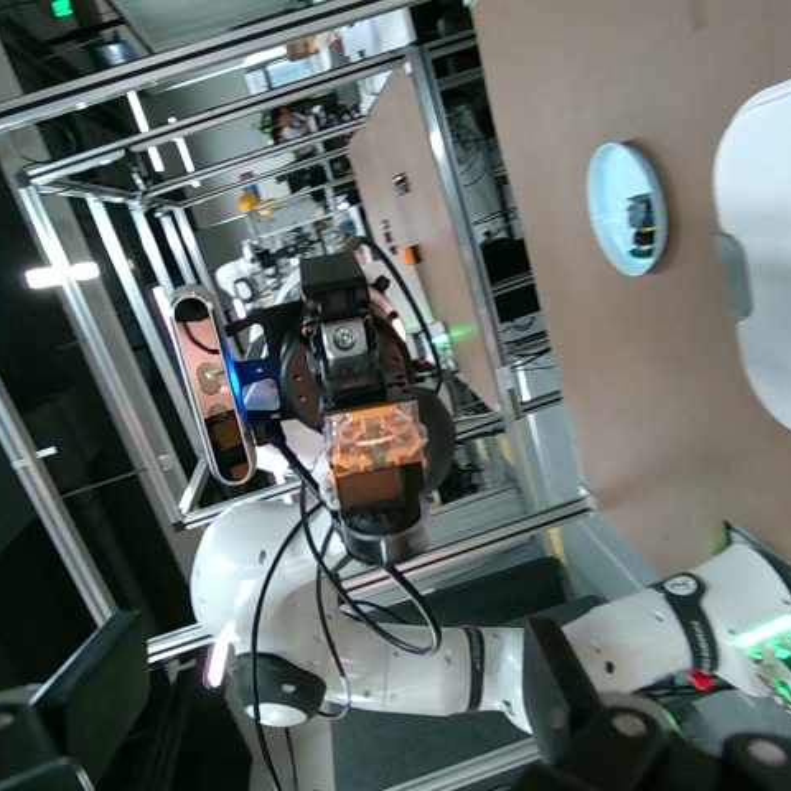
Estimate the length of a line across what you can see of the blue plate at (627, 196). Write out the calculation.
Physical span ≈ 17.9 cm
Edge pixels: (613, 144), (642, 274)
Span in pixels = √((642 - 613)² + (274 - 144)²) = 133 px
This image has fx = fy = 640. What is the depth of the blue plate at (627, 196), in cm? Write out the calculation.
Depth = focal length · physical span / span in pixels = 640 · 17.9 / 133 = 86.1 cm
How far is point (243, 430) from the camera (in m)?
0.360
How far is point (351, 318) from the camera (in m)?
0.250
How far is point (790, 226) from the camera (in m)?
0.400
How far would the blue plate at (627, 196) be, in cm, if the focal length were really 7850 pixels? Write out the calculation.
Depth = focal length · physical span / span in pixels = 7850 · 17.9 / 133 = 1056.5 cm
